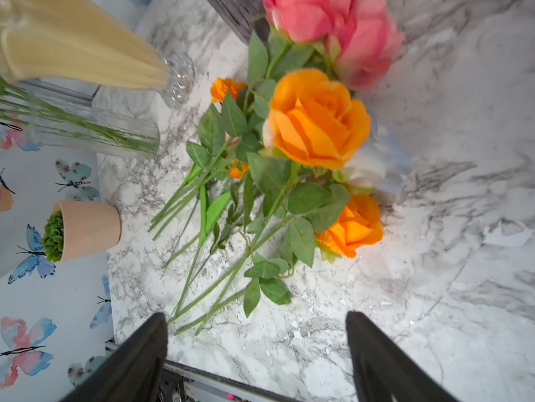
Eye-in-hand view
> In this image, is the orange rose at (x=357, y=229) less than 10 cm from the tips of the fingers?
no
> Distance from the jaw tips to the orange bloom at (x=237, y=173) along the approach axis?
That'd be 22.0 cm.
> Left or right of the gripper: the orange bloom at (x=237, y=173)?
Easy: left.
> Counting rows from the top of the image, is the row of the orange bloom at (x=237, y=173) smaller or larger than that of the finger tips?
The row number is smaller for the orange bloom at (x=237, y=173).
